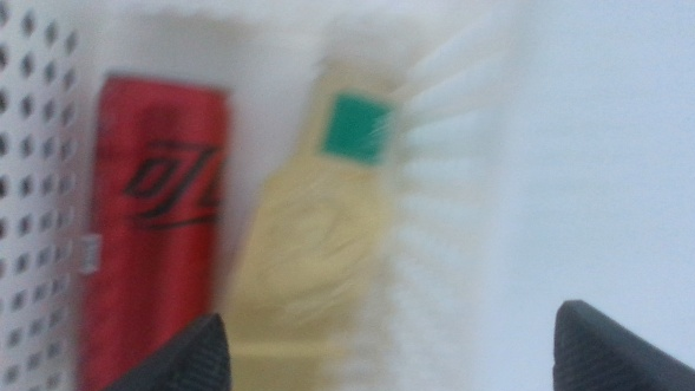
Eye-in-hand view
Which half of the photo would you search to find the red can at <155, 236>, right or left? left
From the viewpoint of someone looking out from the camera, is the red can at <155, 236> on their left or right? left
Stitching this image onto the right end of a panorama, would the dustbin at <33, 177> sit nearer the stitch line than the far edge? yes
